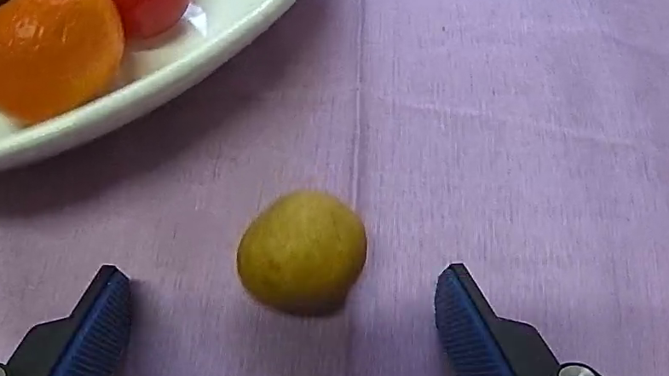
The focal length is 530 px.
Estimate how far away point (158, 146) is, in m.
0.145
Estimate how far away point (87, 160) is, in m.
0.142
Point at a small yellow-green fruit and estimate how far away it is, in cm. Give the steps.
Position in the image: (300, 252)
Edges: (272, 309), (333, 195)
Apparent span = √((333 - 272)² + (309 - 195)²) = 129 px
Real span ≈ 2.8 cm
Depth = focal length · real span / apparent span = 530 · 2.8 / 129 = 11.5 cm
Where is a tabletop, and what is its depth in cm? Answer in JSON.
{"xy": [538, 67], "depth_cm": 15.9}
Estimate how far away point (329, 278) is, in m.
0.106
